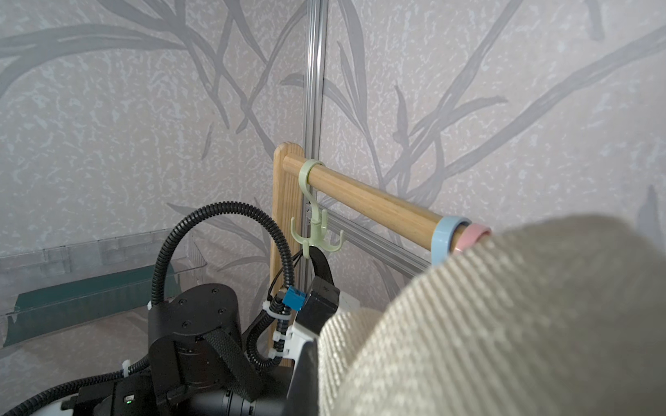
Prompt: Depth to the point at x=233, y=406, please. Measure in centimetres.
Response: roughly 23.6 centimetres

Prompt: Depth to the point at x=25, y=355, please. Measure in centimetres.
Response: roughly 45.3 centimetres

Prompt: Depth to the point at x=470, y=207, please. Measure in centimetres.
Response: roughly 46.0 centimetres

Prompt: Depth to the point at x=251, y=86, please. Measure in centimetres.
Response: roughly 56.8 centimetres

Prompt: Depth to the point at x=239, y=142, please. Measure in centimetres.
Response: roughly 58.8 centimetres

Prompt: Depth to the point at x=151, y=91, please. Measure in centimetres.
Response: roughly 45.6 centimetres

